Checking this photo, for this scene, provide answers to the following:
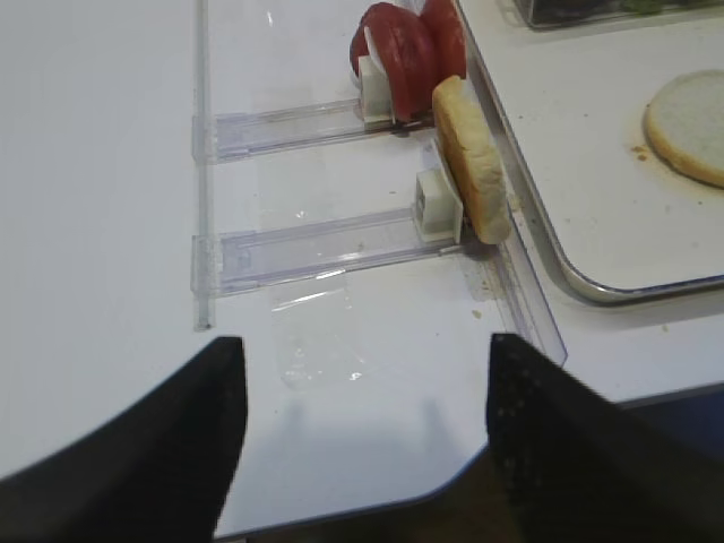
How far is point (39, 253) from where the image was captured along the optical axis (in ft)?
1.108

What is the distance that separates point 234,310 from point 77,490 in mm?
249

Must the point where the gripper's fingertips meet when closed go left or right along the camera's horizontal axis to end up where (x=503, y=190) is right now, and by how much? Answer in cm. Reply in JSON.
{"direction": "right", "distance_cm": 6.4}

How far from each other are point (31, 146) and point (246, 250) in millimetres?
185

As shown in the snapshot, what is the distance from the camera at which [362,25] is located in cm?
35.7

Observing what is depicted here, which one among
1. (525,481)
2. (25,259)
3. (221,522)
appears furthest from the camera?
(25,259)

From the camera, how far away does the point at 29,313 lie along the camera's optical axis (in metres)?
0.316

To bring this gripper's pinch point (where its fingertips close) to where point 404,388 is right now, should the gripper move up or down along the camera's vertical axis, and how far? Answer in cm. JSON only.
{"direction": "down", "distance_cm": 4.4}

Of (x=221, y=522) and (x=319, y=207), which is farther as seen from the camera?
(x=319, y=207)

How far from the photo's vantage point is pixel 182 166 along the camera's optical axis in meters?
0.370

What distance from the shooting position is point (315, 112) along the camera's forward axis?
0.390m

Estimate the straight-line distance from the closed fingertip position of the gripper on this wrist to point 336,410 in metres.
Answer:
0.164

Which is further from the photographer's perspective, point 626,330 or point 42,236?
point 42,236

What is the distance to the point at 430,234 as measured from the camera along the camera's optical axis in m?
0.316

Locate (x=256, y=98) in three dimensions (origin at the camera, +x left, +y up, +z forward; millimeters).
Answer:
(77, 106, 401)

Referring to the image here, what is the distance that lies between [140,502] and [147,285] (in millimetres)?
271

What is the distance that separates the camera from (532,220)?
1.082 feet

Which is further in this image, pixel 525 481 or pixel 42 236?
pixel 42 236

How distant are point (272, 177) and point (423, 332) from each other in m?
0.144

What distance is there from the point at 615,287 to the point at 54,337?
30.7 cm

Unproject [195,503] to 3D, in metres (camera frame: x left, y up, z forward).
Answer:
(0.027, -0.042, 0.090)

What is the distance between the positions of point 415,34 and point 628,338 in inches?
8.24

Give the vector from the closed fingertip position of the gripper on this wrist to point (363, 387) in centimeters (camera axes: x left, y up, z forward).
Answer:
(0.1, -4.4, 16.0)

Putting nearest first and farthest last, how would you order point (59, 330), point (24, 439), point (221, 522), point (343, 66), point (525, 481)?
point (525, 481) < point (221, 522) < point (24, 439) < point (59, 330) < point (343, 66)

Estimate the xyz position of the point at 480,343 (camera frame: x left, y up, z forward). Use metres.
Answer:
(-0.061, -0.051, 0.290)

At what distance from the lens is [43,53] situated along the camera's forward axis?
445 mm

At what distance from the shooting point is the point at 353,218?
1.110ft
